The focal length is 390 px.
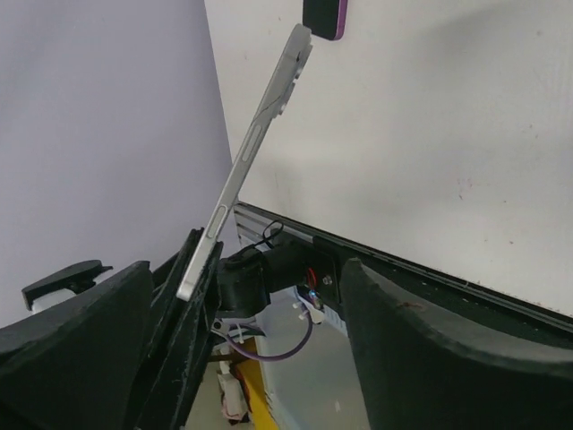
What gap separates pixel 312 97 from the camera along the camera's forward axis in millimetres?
467

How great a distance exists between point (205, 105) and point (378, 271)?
53.4cm

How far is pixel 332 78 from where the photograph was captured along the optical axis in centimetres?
42.4

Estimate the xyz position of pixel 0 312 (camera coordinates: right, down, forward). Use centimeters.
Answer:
(-54.8, 18.6, 68.7)

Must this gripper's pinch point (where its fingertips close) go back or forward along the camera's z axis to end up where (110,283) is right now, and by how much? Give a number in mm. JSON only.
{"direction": "back", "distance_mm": 39}

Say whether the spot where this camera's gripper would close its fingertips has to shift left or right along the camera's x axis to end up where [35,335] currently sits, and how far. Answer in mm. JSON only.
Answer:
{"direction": "left", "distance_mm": 34}

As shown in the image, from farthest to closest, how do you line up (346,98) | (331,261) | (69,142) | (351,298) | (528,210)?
(69,142), (331,261), (346,98), (528,210), (351,298)

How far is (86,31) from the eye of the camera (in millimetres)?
671

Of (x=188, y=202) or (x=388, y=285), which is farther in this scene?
(x=188, y=202)

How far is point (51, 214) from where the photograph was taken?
0.699 meters

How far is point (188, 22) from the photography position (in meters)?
0.748

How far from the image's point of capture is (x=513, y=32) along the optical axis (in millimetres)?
247

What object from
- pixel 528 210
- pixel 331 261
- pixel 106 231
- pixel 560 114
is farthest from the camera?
pixel 106 231

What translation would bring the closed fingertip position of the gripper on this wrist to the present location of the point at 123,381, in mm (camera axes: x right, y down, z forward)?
(-32, 29, -42)

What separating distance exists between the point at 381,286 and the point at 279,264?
1.498 feet

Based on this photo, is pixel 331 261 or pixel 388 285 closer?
pixel 388 285

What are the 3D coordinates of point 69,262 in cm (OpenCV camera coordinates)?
(-43.1, 9.5, 72.7)

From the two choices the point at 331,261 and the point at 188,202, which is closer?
the point at 331,261

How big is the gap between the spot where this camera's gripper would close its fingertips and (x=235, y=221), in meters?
0.742

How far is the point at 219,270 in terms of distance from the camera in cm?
52.3

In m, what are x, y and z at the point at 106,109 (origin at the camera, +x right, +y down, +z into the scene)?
(-0.345, -0.201, 0.709)

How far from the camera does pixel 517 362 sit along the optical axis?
5.5 cm

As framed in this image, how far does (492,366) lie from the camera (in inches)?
2.34

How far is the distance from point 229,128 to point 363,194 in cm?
42.6

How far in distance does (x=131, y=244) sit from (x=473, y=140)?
2.227ft

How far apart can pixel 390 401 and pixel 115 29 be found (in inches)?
31.11

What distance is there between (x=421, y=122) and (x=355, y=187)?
0.392 ft
